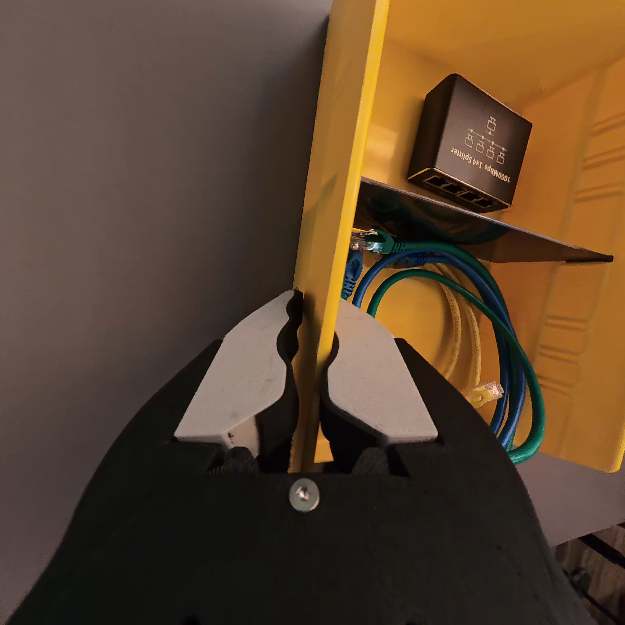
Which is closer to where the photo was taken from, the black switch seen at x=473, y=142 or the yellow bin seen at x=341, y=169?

Of the black switch seen at x=473, y=142 and the yellow bin seen at x=341, y=169, the lower depth value goes to the yellow bin.

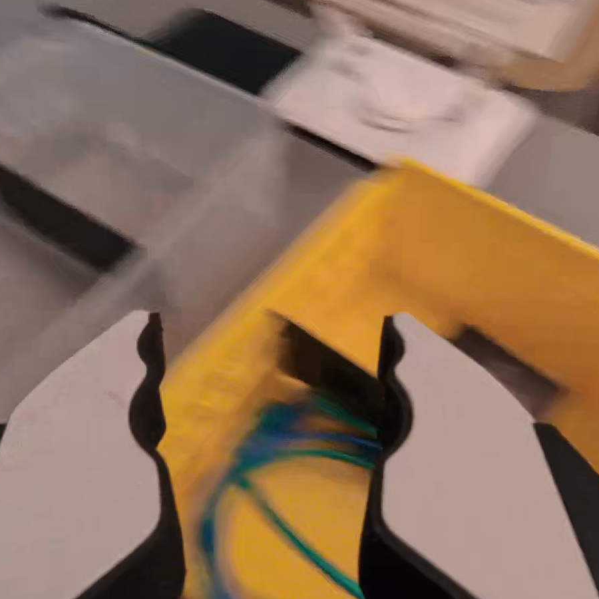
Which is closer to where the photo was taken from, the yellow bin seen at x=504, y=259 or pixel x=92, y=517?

Of the yellow bin seen at x=504, y=259 and pixel x=92, y=517, the lower depth value goes to pixel x=92, y=517.

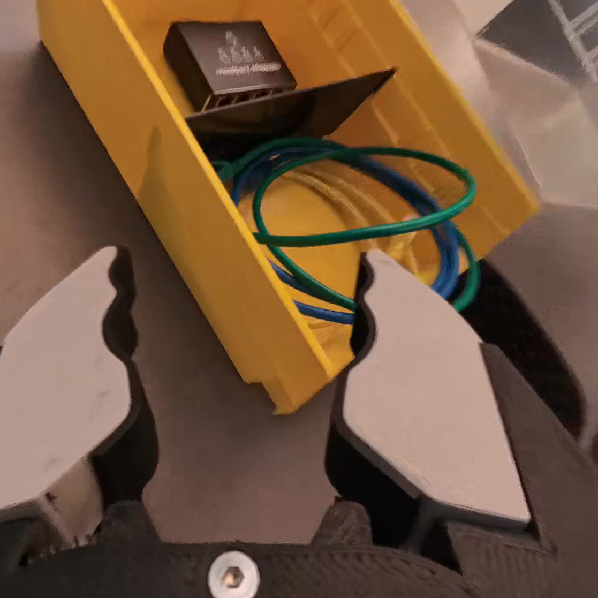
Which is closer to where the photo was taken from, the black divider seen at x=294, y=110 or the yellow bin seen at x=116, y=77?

Of the black divider seen at x=294, y=110 and the yellow bin seen at x=116, y=77, the lower depth value goes to the yellow bin.

